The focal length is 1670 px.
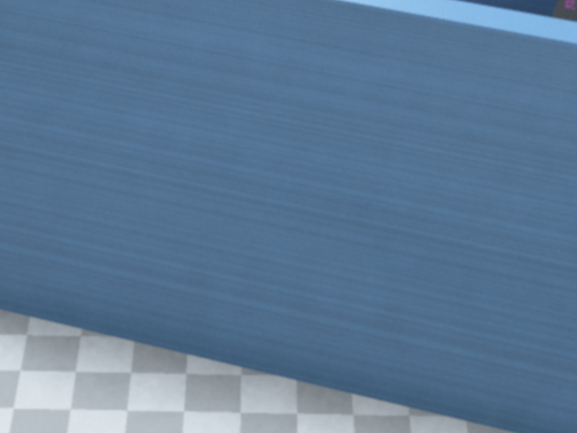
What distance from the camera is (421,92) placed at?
562 mm

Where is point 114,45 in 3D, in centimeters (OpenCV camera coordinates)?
(-6.2, -6.1, 59.0)

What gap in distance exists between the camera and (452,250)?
0.596 m

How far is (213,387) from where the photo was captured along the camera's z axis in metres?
0.648

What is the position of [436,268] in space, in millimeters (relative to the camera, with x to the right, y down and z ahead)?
(53, 19, 602)

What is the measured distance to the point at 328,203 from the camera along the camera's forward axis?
60.1 centimetres

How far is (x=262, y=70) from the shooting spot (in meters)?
0.577

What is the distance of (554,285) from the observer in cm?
59.0

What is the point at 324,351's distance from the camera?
641 millimetres

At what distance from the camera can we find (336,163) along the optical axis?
0.590 meters

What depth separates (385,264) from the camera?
60.8cm
